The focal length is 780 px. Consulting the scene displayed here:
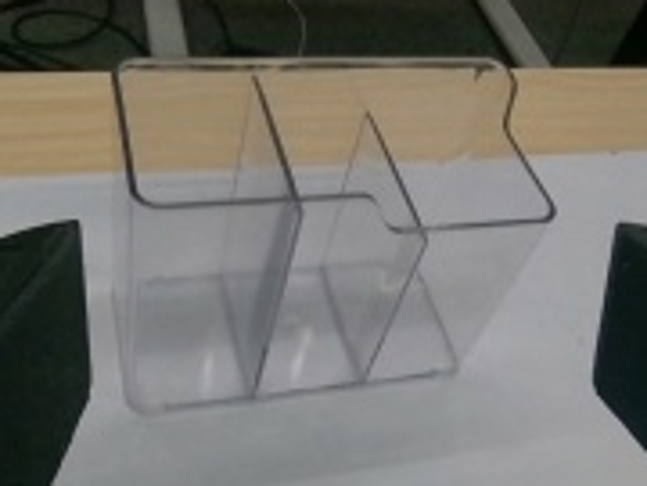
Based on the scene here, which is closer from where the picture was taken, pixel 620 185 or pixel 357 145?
pixel 357 145

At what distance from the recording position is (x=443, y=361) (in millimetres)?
292

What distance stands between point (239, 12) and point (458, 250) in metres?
1.44

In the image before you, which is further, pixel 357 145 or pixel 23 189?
pixel 23 189

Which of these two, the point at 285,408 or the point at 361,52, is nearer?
the point at 285,408

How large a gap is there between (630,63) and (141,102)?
1428 mm

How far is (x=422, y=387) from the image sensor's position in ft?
0.97

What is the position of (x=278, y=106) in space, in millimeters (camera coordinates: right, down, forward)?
(-15, -44, 253)

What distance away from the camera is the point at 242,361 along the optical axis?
25.4 cm

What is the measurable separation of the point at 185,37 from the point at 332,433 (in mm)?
1284

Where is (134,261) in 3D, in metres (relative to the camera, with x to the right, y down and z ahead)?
(-0.050, 0.005, 0.204)

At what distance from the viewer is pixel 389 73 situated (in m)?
0.26

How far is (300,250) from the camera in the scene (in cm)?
21.5

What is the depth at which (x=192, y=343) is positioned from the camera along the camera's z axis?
0.784 feet

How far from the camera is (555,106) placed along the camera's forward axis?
472 millimetres

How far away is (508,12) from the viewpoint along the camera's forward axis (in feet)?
5.59

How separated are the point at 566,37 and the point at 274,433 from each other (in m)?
1.64
